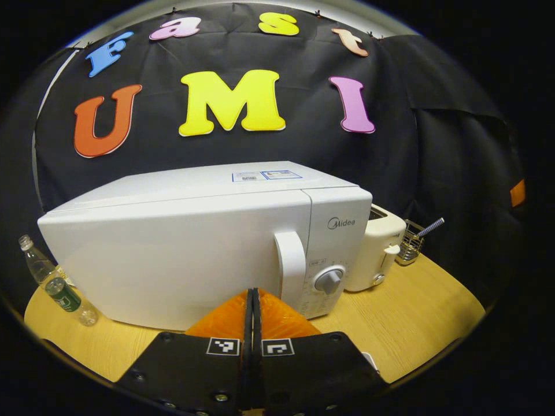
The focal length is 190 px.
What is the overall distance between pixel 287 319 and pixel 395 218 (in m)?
0.303

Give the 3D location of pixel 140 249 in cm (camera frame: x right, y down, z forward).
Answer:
(-11.9, 4.2, 12.5)

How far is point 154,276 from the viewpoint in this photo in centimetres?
14.0

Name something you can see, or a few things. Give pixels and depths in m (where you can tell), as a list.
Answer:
- toaster [377, 251]: 0.271 m
- microwave [190, 253]: 0.139 m
- wire basket [410, 245]
- bench [410, 312]

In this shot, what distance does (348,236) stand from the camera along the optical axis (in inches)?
6.90

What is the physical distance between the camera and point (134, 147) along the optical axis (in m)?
0.433

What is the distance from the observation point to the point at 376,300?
0.943 feet

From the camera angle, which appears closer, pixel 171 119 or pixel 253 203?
pixel 253 203

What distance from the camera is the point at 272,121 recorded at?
0.553m

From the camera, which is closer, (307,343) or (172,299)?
(307,343)

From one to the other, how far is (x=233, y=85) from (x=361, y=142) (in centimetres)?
52.2

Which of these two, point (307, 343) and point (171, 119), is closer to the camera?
point (307, 343)

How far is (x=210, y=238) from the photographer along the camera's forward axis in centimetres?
13.8

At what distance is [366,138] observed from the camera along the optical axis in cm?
61.9

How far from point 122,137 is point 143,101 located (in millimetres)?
159

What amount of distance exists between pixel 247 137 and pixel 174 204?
0.492m

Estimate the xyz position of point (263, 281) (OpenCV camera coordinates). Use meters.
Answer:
(-0.012, 0.084, 0.172)

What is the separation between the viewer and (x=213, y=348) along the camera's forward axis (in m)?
0.057
